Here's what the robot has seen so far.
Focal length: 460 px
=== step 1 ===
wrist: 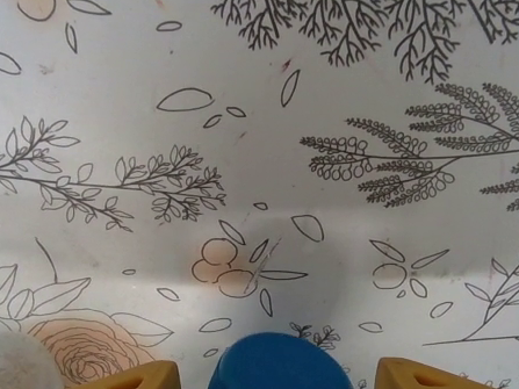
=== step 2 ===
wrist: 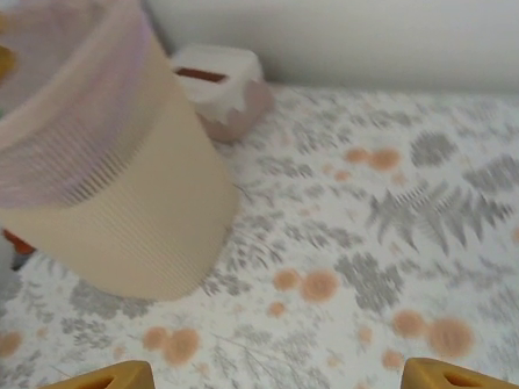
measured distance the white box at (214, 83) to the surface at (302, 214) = 261 mm
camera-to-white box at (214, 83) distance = 707 mm
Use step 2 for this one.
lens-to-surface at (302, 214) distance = 581 mm
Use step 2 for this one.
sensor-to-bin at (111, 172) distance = 427 mm
